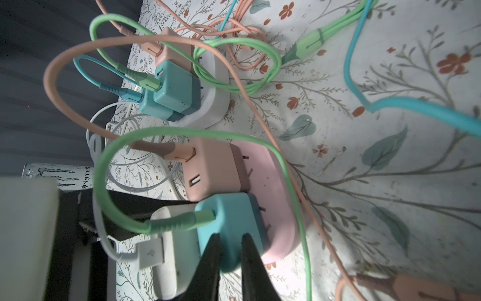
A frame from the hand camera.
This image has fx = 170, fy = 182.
To back the gripper away from the pink socket strip at (276, 198) along the image's horizontal axis, should it move left or right? left
If the robot picked up the pink socket strip at (276, 198), which way would it have to carry it in the image to reach the white plug at (171, 260), down or up? down
Would the gripper's fingertips pass the teal plug at (229, 216) on a forward move of 20 millimeters? True or false? true
If the robot picked up the white plug at (171, 260), which horizontal direction would it need to carry it to reach the pink socket strip at (276, 198)? right
The spot occupied by the white plug at (171, 260) is where the teal plug at (229, 216) needs to end up; what move in the camera's left/right, up/down and forward/back directions gets it there? left 32 millimeters, down 23 millimeters, back 2 millimeters
